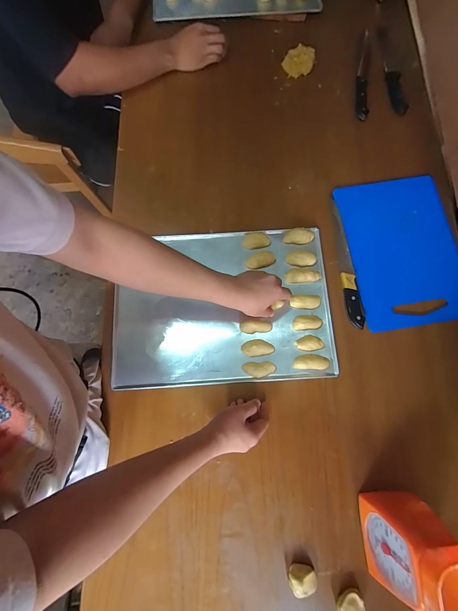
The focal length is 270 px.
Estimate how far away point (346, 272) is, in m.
0.58
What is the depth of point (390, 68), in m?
0.67
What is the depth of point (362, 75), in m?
0.67
